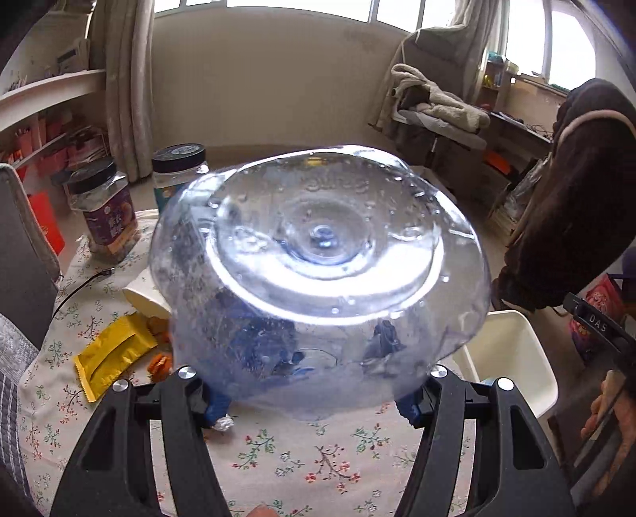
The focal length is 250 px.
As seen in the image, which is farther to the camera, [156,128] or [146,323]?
[156,128]

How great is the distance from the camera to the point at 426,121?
1024mm

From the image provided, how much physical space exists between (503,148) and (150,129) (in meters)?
2.36

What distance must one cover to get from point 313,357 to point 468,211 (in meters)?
1.75

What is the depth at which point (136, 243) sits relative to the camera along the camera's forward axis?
37.4 centimetres

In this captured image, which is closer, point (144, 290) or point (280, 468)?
point (280, 468)

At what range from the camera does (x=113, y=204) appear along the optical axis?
287 millimetres

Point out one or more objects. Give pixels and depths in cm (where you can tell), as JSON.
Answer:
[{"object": "foil ball", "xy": [223, 424], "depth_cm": 19.0}, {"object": "clear plastic bottle", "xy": [318, 271]}, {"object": "white cup", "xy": [145, 296], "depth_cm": 24.3}]

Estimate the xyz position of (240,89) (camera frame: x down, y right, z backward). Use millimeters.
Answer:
(-1035, -433, -1142)

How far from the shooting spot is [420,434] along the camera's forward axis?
0.21 metres

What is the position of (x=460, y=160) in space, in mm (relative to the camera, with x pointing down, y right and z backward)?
(-756, 1078, -1442)

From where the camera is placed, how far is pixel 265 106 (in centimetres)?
127.0

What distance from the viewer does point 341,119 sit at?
142.3cm

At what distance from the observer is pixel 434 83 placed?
1.03 meters

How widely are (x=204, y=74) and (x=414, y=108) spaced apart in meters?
1.25

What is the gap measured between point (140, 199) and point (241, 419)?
125.5cm

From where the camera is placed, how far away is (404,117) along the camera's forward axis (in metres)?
1.20

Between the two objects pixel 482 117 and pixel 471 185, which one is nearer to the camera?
pixel 482 117
